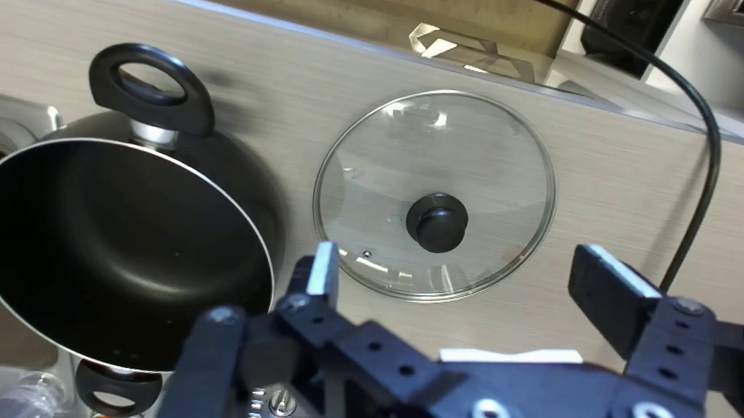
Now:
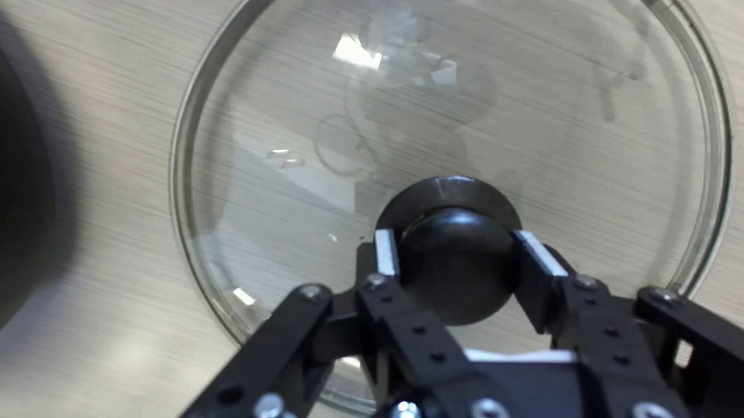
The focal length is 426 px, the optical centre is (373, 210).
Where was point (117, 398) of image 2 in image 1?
hidden
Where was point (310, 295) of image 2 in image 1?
on the gripper
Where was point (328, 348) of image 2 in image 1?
on the gripper
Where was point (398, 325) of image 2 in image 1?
on the gripper
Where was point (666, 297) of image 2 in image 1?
on the gripper
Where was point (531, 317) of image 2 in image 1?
on the gripper
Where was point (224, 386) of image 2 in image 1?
on the gripper
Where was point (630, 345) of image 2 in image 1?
on the gripper
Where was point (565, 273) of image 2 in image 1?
on the gripper
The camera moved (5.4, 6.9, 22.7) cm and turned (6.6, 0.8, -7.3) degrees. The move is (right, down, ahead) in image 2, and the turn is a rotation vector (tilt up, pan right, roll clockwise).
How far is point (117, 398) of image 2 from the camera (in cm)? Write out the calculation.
Same point in image 1: hidden, so can't triangulate
Depth: about 28.4 cm
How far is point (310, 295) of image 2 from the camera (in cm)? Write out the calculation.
Same point in image 1: it moves with the camera, so can't triangulate
Depth: about 11.7 cm
